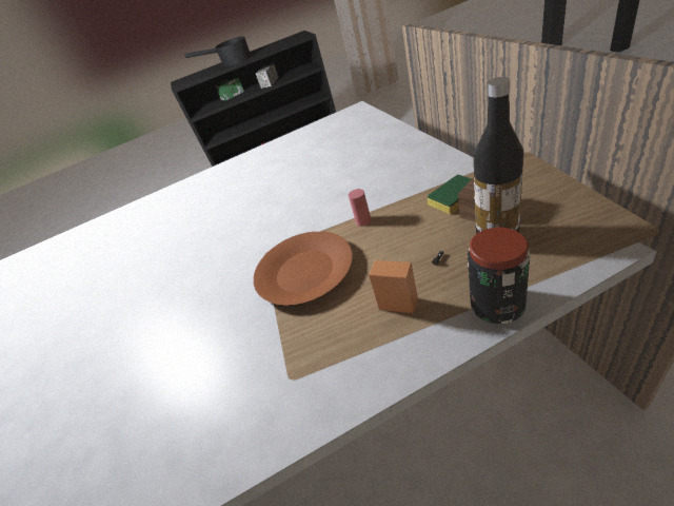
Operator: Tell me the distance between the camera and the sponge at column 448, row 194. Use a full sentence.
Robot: The sponge at column 448, row 194 lies at roughly 84.5 cm from the camera.
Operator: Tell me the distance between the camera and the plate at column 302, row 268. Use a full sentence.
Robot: The plate at column 302, row 268 lies at roughly 82.4 cm from the camera.
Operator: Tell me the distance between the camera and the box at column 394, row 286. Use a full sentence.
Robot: The box at column 394, row 286 lies at roughly 63.2 cm from the camera.
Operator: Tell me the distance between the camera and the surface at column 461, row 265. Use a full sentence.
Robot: The surface at column 461, row 265 lies at roughly 72.0 cm from the camera.
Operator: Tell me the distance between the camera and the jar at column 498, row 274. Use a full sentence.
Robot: The jar at column 498, row 274 lies at roughly 53.3 cm from the camera.
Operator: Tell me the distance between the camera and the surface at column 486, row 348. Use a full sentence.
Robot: The surface at column 486, row 348 lies at roughly 58.4 cm from the camera.
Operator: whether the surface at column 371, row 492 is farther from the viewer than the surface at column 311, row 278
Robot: Yes.
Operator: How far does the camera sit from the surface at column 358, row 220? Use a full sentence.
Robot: From where the picture was taken, the surface at column 358, row 220 is about 87.6 cm away.
